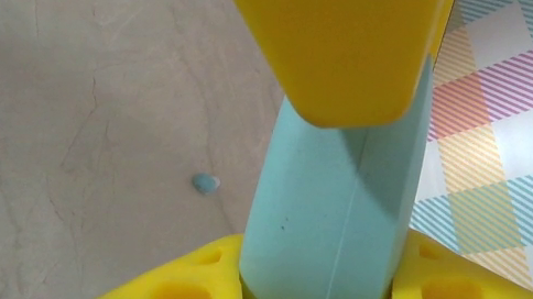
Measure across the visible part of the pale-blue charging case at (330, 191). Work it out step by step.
Actual size ~ 2.5 cm
Edges: (261, 173), (411, 213)
Apparent size = sqrt((411 - 261)**2 + (213 - 173)**2) = 155 px
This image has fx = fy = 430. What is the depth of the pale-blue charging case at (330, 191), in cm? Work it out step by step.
Distance from the camera = focal length * actual size / apparent size = 430 * 2.5 / 155 = 6.9 cm
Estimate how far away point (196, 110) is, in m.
0.452
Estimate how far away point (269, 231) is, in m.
0.069
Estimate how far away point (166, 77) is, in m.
0.438
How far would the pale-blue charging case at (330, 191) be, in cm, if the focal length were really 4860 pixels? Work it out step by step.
Distance from the camera = focal length * actual size / apparent size = 4860 * 2.5 / 155 = 78.4 cm
